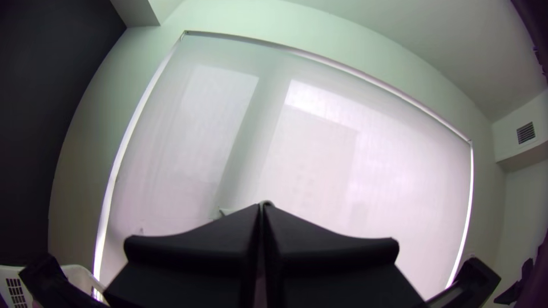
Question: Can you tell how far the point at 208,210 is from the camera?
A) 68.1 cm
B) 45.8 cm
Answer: A) 68.1 cm

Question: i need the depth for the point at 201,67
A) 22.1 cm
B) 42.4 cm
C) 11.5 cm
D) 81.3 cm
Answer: D) 81.3 cm

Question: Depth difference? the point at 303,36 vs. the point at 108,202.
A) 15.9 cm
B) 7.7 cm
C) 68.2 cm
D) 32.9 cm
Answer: A) 15.9 cm

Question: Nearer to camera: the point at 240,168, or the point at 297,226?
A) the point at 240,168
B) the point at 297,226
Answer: B) the point at 297,226

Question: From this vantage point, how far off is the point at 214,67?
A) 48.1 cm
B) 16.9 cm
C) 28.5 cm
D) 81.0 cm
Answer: D) 81.0 cm

